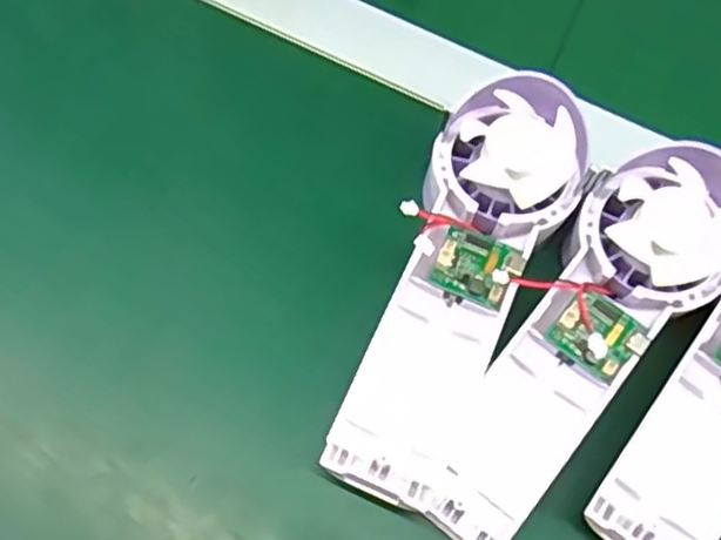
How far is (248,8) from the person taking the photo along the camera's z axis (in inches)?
15.28

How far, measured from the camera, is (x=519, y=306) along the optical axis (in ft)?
0.982

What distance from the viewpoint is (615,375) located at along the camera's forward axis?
29.3cm

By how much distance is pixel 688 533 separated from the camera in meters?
0.274

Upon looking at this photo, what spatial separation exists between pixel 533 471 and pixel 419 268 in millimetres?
87

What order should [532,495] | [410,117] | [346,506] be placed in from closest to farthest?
[532,495]
[346,506]
[410,117]

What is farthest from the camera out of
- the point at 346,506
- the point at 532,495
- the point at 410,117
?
the point at 410,117

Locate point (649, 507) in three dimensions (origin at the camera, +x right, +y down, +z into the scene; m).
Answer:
(0.105, 0.086, 0.279)

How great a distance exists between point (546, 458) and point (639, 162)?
0.406 feet

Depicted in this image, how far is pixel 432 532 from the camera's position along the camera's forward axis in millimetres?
290

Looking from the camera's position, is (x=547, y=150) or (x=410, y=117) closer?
(x=547, y=150)

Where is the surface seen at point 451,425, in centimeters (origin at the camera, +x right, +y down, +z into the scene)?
(3.4, 5.8, 28.8)

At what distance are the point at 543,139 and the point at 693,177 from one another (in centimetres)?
5.9

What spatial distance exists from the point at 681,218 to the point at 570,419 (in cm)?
8.9

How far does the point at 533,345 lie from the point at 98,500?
0.571 feet

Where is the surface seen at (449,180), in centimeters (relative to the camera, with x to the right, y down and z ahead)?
(3.7, -3.7, 31.8)

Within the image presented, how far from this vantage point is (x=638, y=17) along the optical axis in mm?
1051

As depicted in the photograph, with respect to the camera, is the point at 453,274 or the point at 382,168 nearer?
the point at 453,274

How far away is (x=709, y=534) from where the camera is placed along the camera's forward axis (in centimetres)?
27.2

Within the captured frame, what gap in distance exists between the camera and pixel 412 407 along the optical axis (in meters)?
0.287

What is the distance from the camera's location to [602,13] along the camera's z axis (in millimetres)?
1047

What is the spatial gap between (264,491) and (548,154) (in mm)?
175

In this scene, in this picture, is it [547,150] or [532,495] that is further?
[547,150]
